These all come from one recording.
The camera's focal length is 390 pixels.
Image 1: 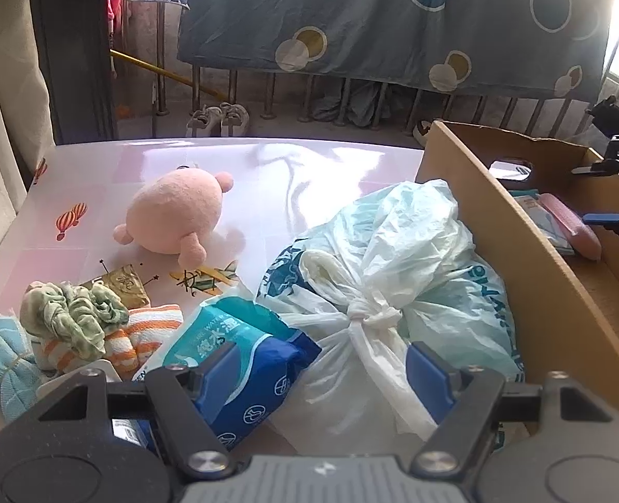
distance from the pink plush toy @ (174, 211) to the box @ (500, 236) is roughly 0.292 m
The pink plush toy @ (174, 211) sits 0.340 m from the camera.
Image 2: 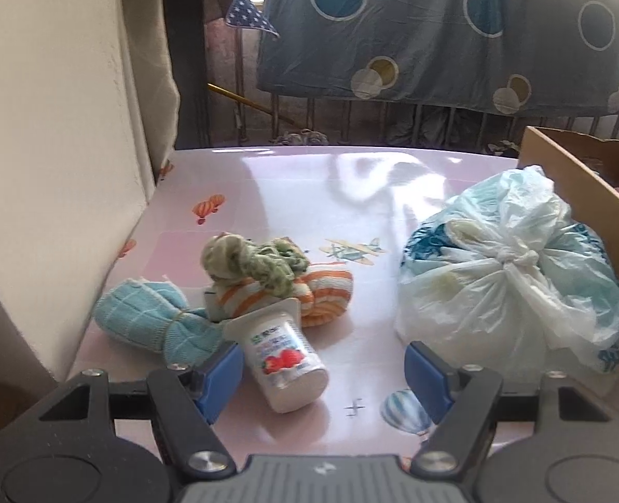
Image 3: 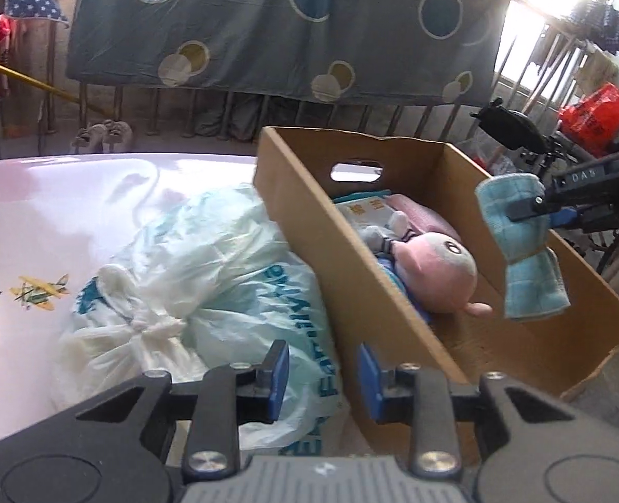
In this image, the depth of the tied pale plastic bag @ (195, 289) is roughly 0.246 m.
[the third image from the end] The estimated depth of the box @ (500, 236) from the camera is 0.305 m.
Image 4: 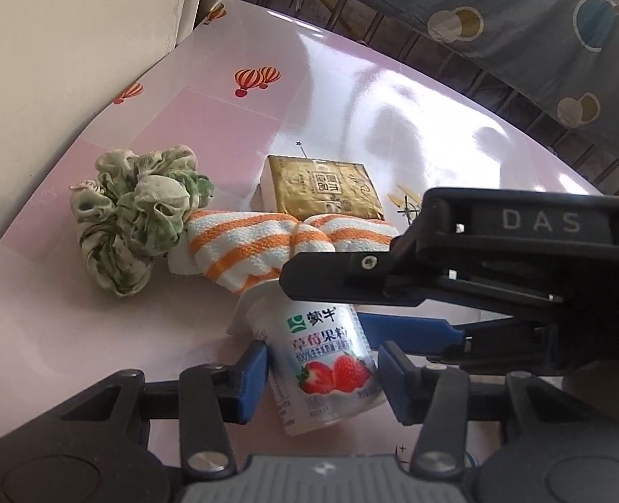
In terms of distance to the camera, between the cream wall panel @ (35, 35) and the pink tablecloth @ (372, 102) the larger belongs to the pink tablecloth.
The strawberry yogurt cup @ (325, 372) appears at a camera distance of 0.141 m.
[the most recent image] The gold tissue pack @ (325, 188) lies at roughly 0.254 m from the camera.
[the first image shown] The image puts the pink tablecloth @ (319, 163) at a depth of 0.522 m.
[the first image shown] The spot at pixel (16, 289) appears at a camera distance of 0.326 m.
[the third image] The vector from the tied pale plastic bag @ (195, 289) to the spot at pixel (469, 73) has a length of 1.714 m.
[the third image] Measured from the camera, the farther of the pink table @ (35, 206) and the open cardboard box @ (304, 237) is the pink table.
